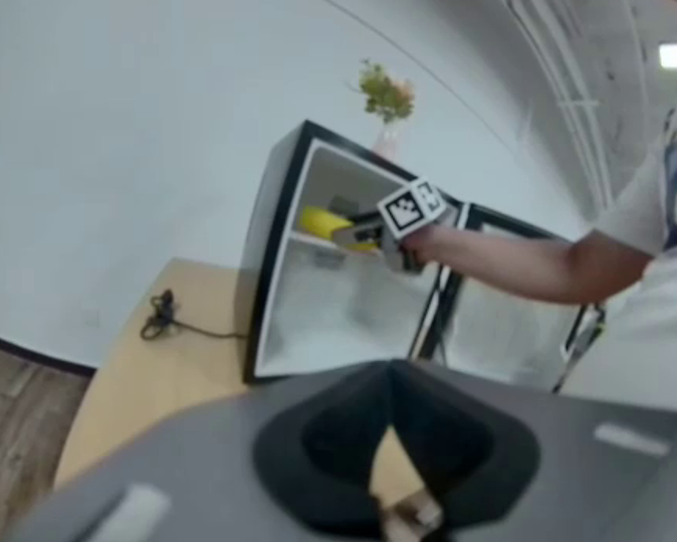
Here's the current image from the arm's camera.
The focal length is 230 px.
**Question:** From the camera, how far is point column 343, row 44? Give it in centimeters. Return JSON.
**Answer:** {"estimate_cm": 88.7}

**Question:** Tell me how far into the scene point column 423, row 100 sits, measured from the camera. Give it in centimeters. Return JSON.
**Answer:** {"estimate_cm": 114.1}

**Question:** Find the distance between point column 567, row 150 and the camera. Give it in centimeters. Return JSON.
**Answer:** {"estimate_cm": 208.7}

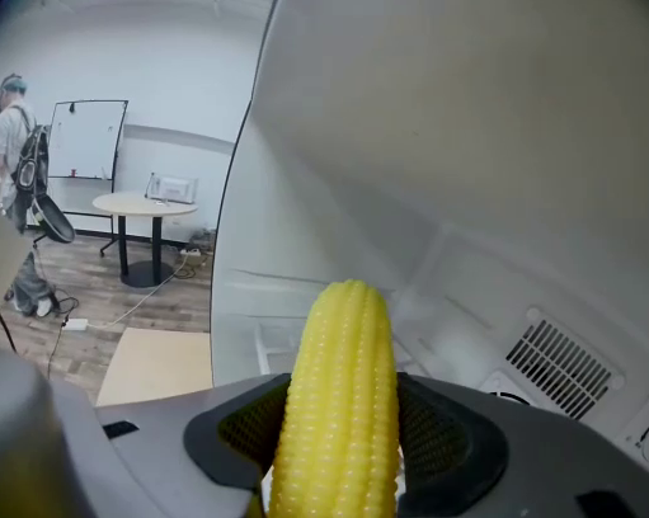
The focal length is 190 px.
**Question:** From the camera, how far is point column 215, row 184? Give it in centimeters. Return JSON.
**Answer:** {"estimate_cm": 224.0}

**Question:** Tell me how far into the scene point column 337, row 418 sits, measured from the camera. Give it in centimeters. Return JSON.
**Answer:** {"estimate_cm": 5.9}

**Question:** Find the distance between point column 262, row 321 and the camera. Give it in centimeters. Return JSON.
**Answer:** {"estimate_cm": 16.2}

